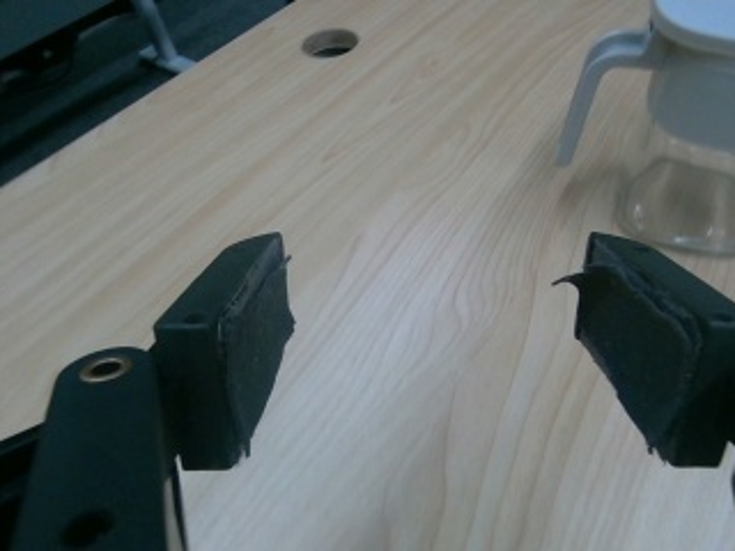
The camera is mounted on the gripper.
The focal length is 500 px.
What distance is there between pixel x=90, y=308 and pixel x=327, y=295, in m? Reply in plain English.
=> In the real scene, pixel x=90, y=308 and pixel x=327, y=295 are separated by 0.133 meters, point to point.
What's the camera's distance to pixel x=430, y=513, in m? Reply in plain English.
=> Relative to the camera, pixel x=430, y=513 sits at a depth of 0.197 meters.
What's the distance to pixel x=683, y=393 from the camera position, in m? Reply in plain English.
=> In camera coordinates, pixel x=683, y=393 has a depth of 0.073 meters.
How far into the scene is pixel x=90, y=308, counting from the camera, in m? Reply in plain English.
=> Seen from the camera, pixel x=90, y=308 lies at a depth of 0.286 meters.
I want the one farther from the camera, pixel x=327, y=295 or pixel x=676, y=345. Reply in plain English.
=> Of pixel x=327, y=295 and pixel x=676, y=345, the more remote from the camera is pixel x=327, y=295.
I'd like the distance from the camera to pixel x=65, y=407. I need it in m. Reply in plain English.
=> The photo places pixel x=65, y=407 at a depth of 0.066 meters.
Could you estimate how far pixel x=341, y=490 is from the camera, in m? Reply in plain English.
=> Pixel x=341, y=490 has a depth from the camera of 0.207 meters.
